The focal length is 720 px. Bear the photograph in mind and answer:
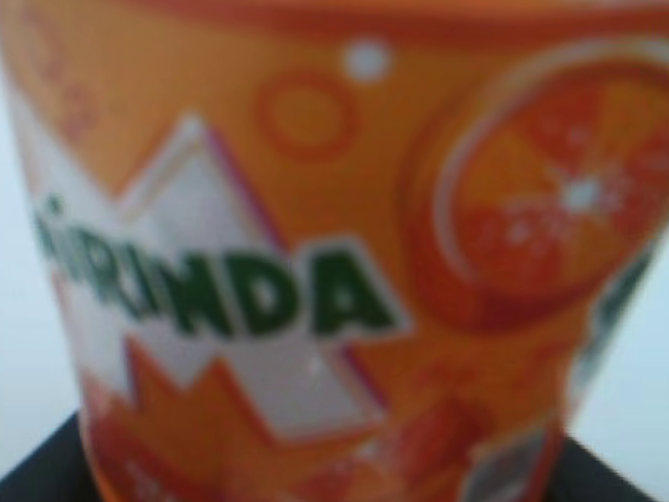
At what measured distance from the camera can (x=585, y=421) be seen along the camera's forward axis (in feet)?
0.735

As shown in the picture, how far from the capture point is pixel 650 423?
0.226m

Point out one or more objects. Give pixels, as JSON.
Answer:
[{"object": "label", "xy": [318, 256]}]

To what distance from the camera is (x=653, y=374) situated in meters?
0.238

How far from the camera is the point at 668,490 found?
0.211 metres

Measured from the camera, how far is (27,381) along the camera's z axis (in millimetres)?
216

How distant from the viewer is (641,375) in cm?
23.7
